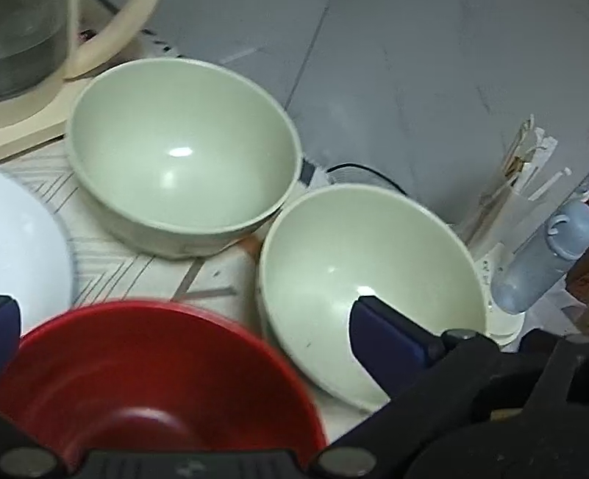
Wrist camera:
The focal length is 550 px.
farther of the surface at (307,50) and the surface at (255,178) - The surface at (307,50).
measured depth of the surface at (384,117) - 1.10 metres.
camera-to-surface at (132,235) distance - 0.33 metres.
estimated depth of the surface at (277,366) - 0.27 metres.
the surface at (381,361) camera depth - 0.13 metres.
